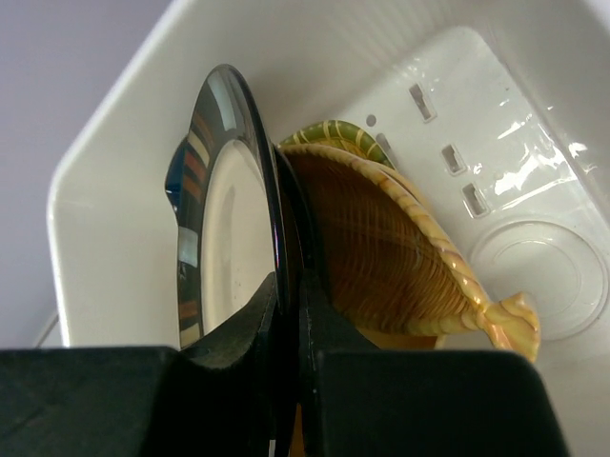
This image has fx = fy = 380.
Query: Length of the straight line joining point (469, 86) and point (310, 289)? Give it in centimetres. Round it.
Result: 21 centimetres
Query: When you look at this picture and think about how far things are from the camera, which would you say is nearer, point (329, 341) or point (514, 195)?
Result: Point (329, 341)
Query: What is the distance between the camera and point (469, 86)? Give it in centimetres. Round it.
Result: 25 centimetres
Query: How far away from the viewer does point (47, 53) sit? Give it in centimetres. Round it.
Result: 35 centimetres
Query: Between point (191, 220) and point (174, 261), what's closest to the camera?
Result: Point (191, 220)
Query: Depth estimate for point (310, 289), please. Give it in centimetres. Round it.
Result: 12 centimetres
